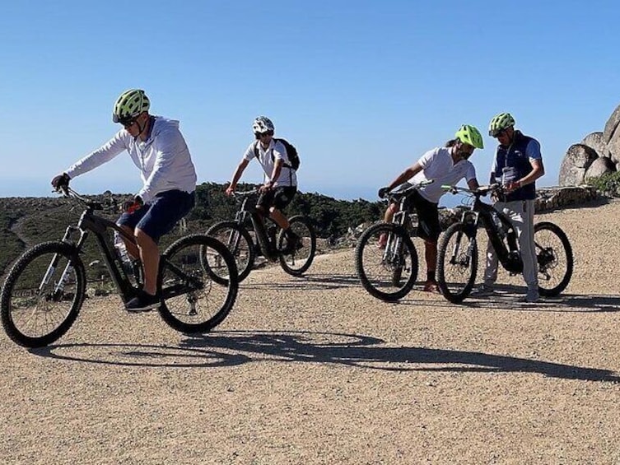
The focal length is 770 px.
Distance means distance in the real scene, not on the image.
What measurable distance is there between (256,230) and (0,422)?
5.13m

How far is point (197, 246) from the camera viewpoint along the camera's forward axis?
266 inches

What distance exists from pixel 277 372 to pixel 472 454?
1.83 m

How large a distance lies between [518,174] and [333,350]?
10.2 feet

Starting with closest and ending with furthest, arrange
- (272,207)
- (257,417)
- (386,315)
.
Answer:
1. (257,417)
2. (386,315)
3. (272,207)

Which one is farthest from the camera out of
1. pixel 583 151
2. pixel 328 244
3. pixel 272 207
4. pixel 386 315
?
pixel 583 151

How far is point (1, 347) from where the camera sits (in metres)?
6.13

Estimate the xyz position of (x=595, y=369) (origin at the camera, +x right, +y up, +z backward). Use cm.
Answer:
(205, -99, -553)

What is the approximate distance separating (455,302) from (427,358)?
2248 millimetres

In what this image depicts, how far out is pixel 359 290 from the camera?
8.75 metres

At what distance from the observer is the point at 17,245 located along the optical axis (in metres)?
29.2

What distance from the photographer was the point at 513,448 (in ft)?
13.3

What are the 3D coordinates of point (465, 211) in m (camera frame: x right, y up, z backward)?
(1.66, 0.23, -8.23)

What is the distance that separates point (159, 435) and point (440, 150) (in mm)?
5044

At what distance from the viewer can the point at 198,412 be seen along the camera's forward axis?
15.2ft

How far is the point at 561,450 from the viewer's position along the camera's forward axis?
4.03 metres

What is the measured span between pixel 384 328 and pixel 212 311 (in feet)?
5.04

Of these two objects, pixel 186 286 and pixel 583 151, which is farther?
pixel 583 151

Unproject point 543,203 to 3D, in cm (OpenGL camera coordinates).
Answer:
(491, 61, -1622)

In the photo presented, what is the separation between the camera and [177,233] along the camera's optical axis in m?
13.2

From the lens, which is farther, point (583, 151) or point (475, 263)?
point (583, 151)

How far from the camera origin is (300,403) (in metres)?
4.81

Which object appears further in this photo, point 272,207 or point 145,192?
point 272,207
